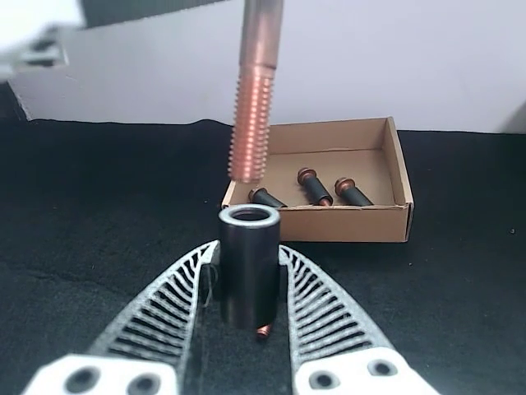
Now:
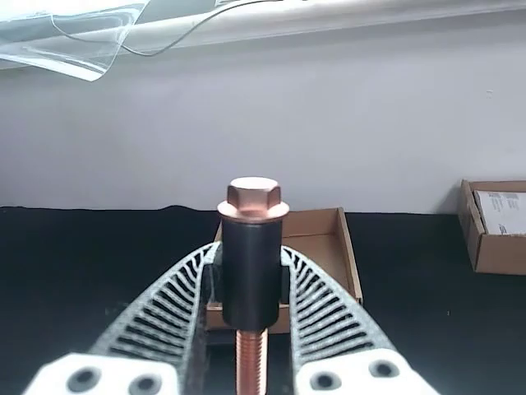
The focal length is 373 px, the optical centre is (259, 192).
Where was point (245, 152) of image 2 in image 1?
[285, 55]
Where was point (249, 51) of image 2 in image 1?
out of view
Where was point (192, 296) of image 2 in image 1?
on the gripper
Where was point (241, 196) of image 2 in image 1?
moved
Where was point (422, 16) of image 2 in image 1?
out of view
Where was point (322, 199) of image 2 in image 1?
[369, 113]
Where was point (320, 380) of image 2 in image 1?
on the gripper
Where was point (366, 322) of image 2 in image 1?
on the gripper
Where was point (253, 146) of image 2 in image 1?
[294, 48]
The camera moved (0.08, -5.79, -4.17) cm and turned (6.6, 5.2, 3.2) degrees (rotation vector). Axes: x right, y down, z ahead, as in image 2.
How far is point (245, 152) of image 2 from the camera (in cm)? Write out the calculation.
Match in image 1: (285, 55)
Lens distortion: small
Corrected for the turn = (285, 55) rotated by (-6.6, -5.2, -3.2) degrees = (245, 102)
Parallax in y = 102 - 152 = -50 px
Pixels from centre = 102 - 192 = -90 px
Depth = (focal length · move down - pixels from centre · move ahead) / parallax = (373 · (-5.79) - (-90) · (-4.17)) / (-50) = (-2159.67 - 375.3) / (-50) = -2534.97 / (-50) = 50.7 cm
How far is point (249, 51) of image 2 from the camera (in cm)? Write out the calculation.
Match in image 1: out of view, so can't triangulate
Depth ≈ 43.9 cm
